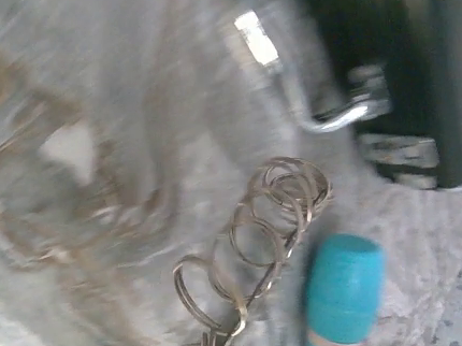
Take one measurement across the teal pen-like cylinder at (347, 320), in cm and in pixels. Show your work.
Real size ≈ 4.1 cm
Opposite edges: (307, 311), (372, 326)
Size in pixels = √((372 - 307)² + (326 - 311)²) = 67 px
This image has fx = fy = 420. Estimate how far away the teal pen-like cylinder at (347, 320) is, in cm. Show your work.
Distance = focal length · real size / size in pixels = 420 · 4.1 / 67 = 25.7 cm
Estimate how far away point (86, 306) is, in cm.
16.3
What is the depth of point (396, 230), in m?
0.382
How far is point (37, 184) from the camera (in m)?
0.138
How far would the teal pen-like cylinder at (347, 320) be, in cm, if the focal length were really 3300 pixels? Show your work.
Distance = focal length · real size / size in pixels = 3300 · 4.1 / 67 = 201.9 cm
